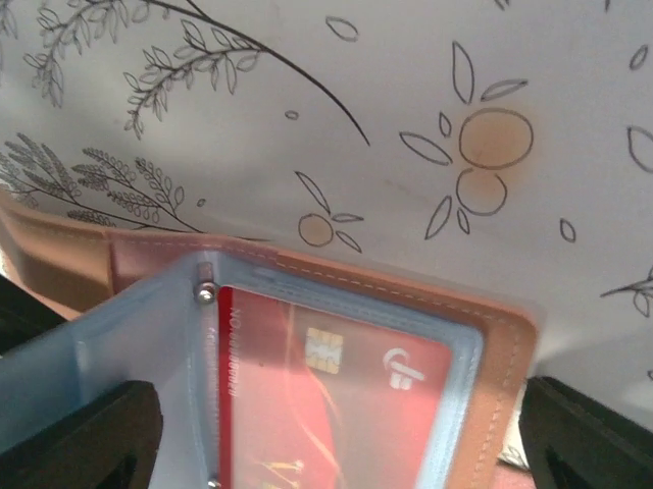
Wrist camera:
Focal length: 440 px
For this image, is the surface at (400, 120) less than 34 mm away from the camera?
No.
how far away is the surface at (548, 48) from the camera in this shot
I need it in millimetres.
~71 mm.
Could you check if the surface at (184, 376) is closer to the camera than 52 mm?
No.
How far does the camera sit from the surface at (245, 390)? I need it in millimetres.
~119 mm.
